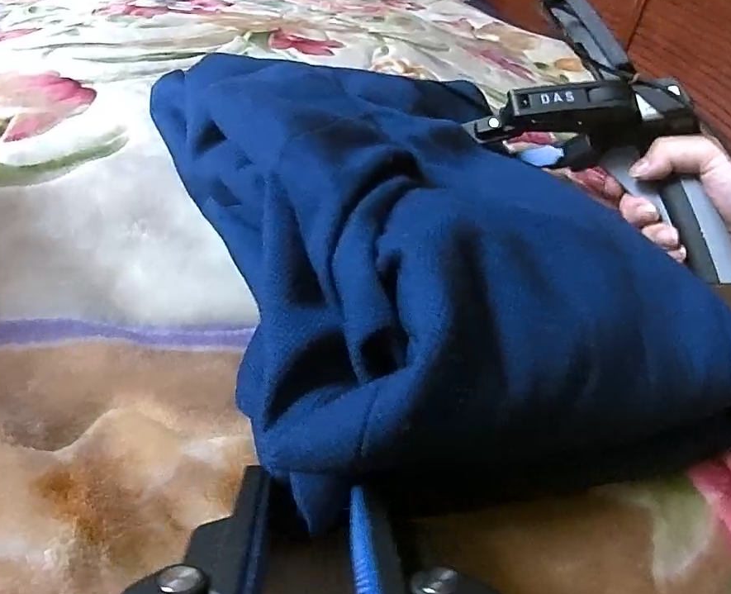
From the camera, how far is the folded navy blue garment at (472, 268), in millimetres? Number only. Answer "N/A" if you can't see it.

113

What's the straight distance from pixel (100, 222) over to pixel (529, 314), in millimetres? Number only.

176

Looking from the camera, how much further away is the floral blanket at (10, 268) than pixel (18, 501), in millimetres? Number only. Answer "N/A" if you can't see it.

78

